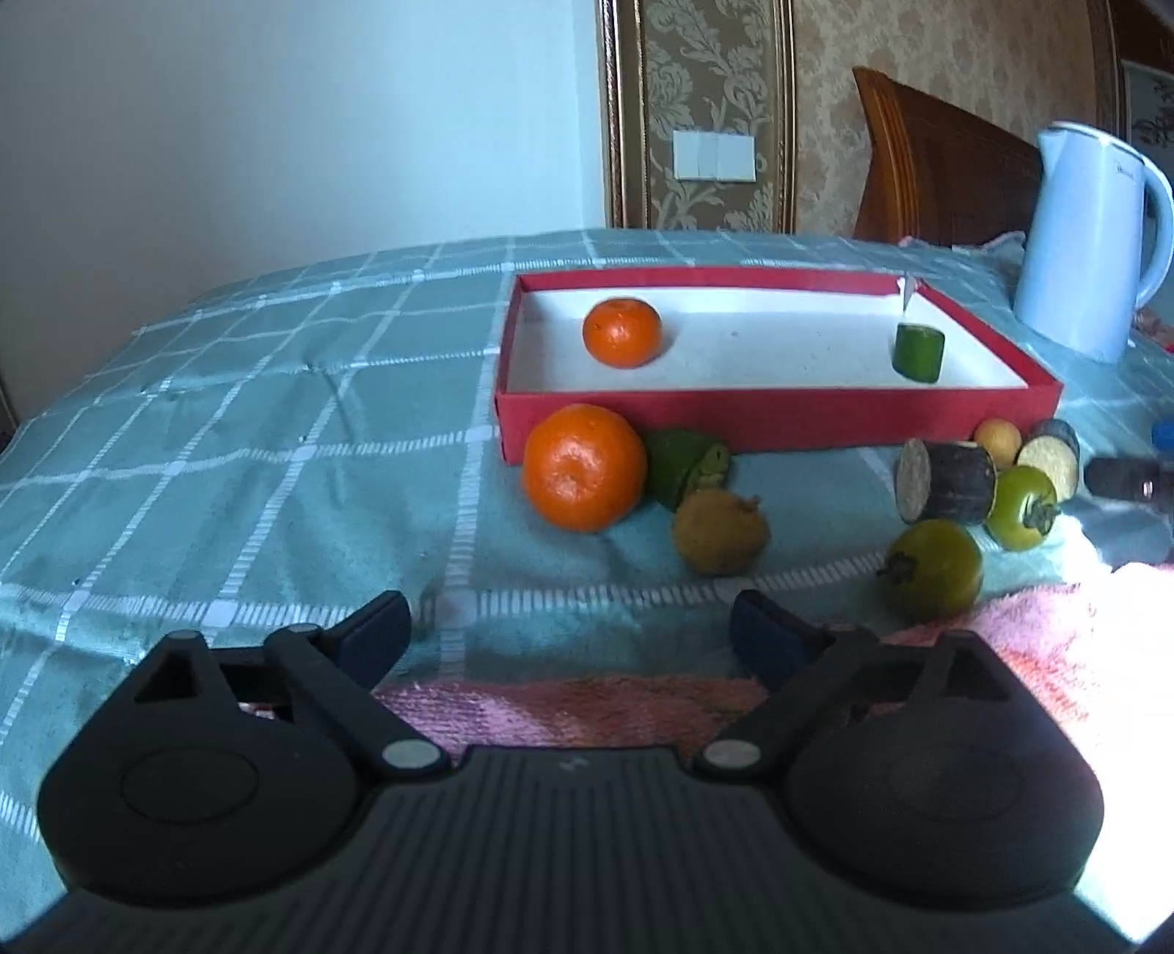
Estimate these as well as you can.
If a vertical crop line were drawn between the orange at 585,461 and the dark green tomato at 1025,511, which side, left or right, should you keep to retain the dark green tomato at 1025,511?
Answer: right
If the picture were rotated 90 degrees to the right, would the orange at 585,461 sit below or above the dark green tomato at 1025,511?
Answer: above
